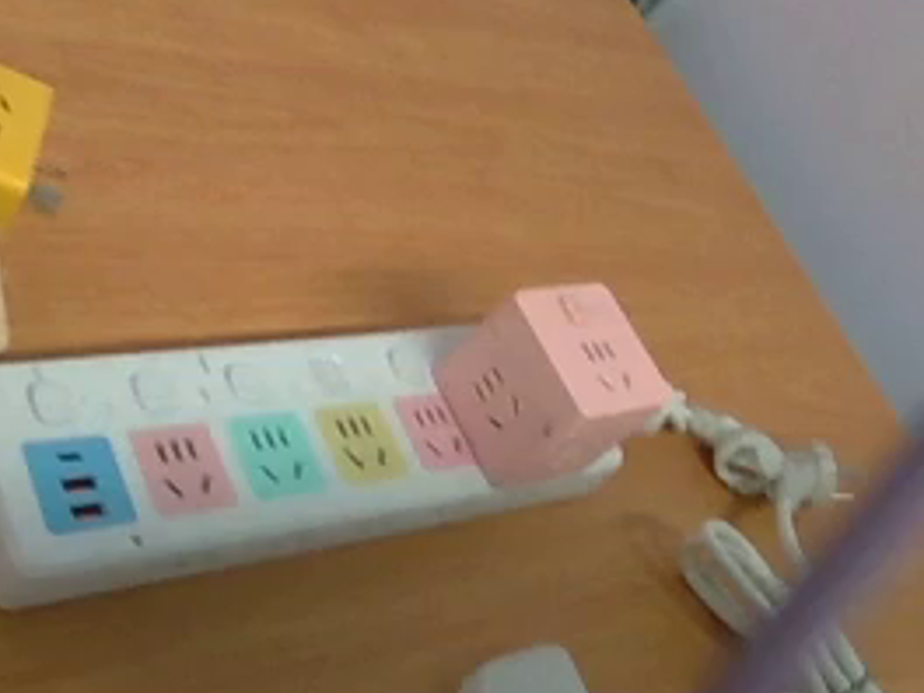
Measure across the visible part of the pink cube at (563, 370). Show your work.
True span ≈ 8.0 cm
Edge pixels: (467, 433), (632, 327)
Apparent span = √((632 − 467)² + (433 − 327)²) = 196 px
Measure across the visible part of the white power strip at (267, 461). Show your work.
True span ≈ 8.1 cm
Edge pixels: (244, 345), (286, 554)
Apparent span = √((286 − 244)² + (554 − 345)²) = 213 px
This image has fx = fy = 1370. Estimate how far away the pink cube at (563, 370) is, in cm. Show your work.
Distance = focal length × true span / apparent span = 1370 × 8.0 / 196 = 55.9 cm
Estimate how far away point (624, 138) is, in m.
0.85
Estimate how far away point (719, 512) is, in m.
0.66
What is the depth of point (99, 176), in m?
0.60
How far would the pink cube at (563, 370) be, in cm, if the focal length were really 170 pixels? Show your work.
Distance = focal length × true span / apparent span = 170 × 8.0 / 196 = 6.9 cm
